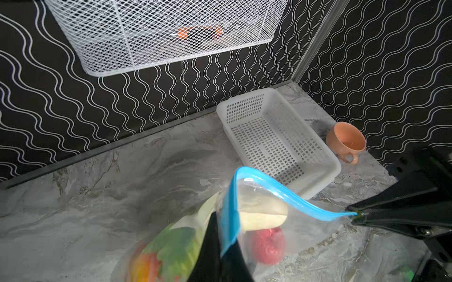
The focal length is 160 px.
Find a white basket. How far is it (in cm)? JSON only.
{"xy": [276, 144], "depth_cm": 59.1}
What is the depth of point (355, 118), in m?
0.696
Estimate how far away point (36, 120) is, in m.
0.371
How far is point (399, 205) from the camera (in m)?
0.176
